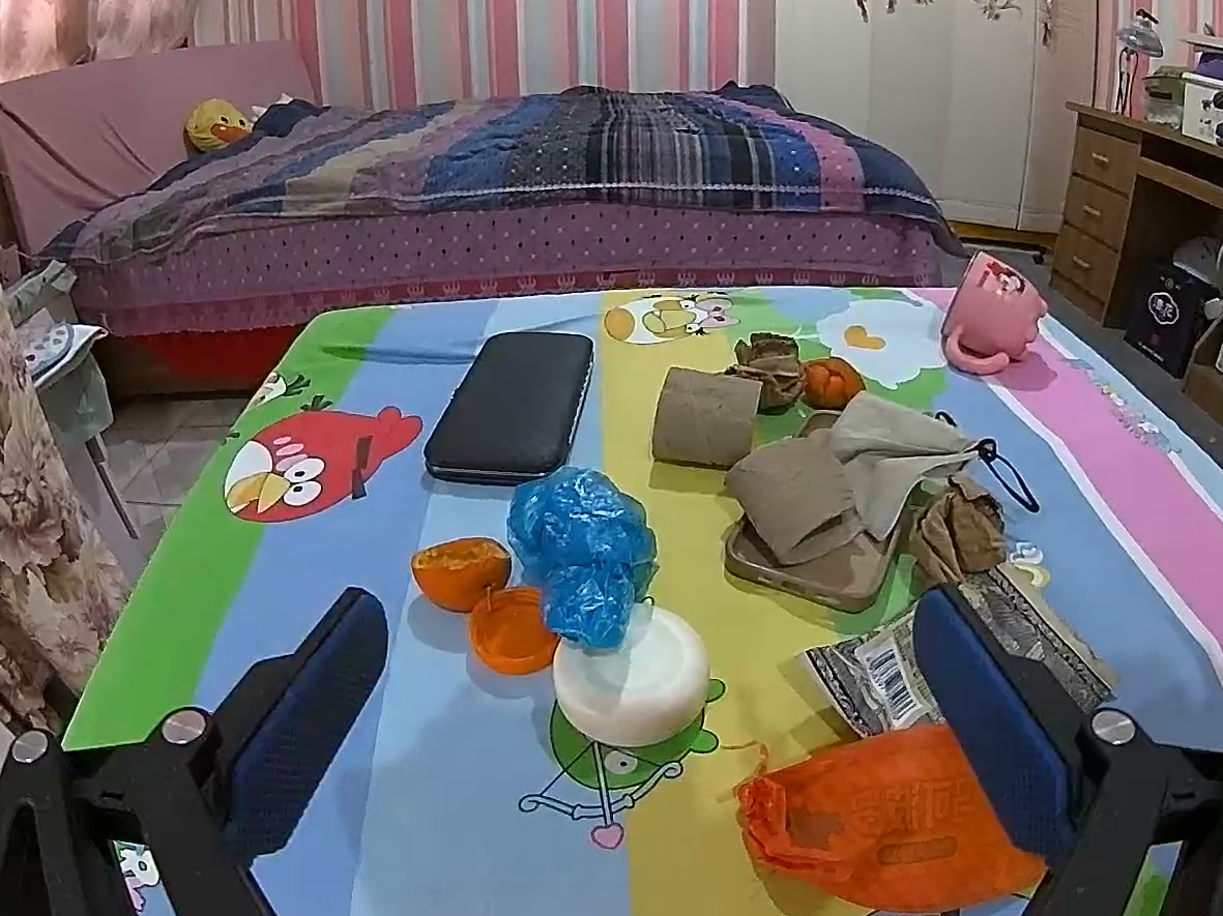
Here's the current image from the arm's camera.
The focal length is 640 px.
In this picture, how far from the camera is the brown cardboard roll at (x=706, y=412)? Round it. Spell it out.
thirty-four centimetres
To pick up the brown cardboard roll at (x=706, y=412), how wide is it across? Round it. Spell it out.
five centimetres
Report the depth value at the white lid at (x=637, y=692). Round it. Spell it out.
twenty-two centimetres
